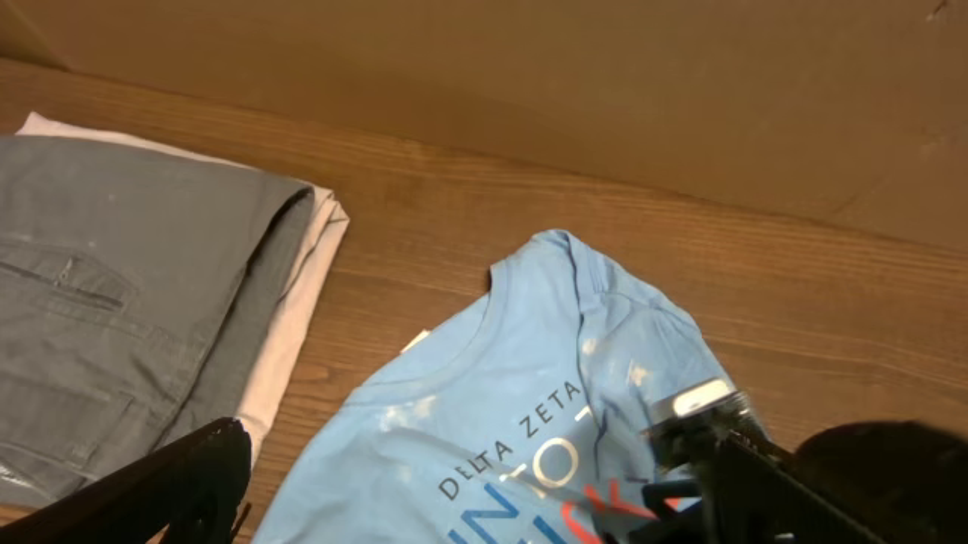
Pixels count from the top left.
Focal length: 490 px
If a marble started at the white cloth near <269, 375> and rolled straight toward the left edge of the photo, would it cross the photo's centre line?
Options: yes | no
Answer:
no
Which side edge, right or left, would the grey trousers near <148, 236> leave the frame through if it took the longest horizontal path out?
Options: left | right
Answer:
right
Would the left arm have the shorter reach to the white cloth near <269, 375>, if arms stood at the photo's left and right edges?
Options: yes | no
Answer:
yes
